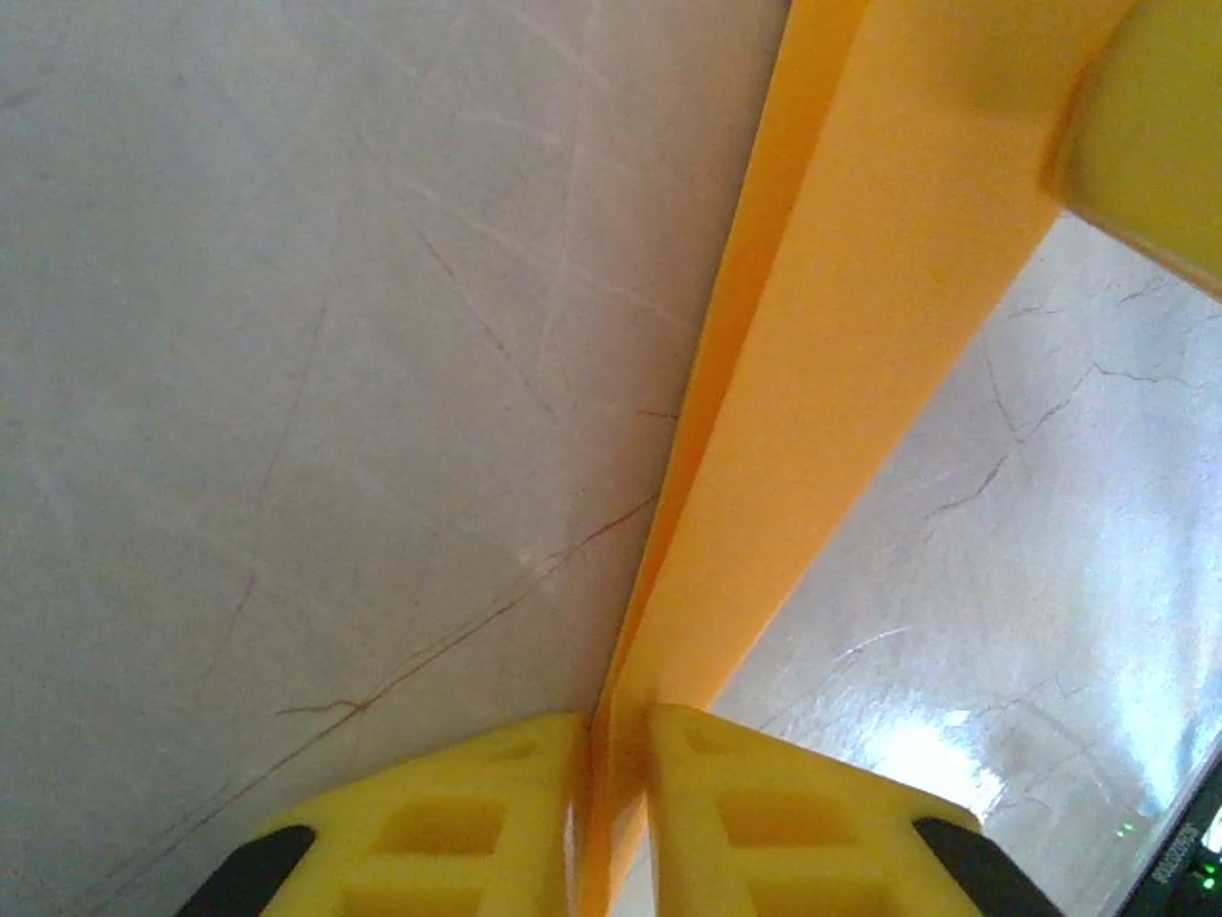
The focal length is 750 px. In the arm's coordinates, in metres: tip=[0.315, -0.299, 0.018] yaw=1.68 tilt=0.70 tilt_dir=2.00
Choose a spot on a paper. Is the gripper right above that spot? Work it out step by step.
Paper: pixel (898, 287)
Where the gripper would land: (606, 744)
Gap right in the image ≈ 0.047 m
Gap up in the image ≈ 0.055 m
Image right, in the arm's axes = (cos(yaw), sin(yaw)) = (cos(1.68), sin(1.68)) = (-0.109, 0.994)
Image up, in the arm's axes = (-sin(yaw), cos(yaw)) = (-0.994, -0.109)
Move = gap right × image right + gap up × image up = 0.047 × (-0.109, 0.994) + 0.055 × (-0.994, -0.109) = (-0.060, 0.041) m
New position = tip + move = (0.315, -0.299) + (-0.060, 0.041) = (0.255, -0.258) m
Length of the move = √((-0.060)² + 0.041²) = 0.073 m
Lined up (within 0.02 m)? 0.073 ≥ 0.02, so no
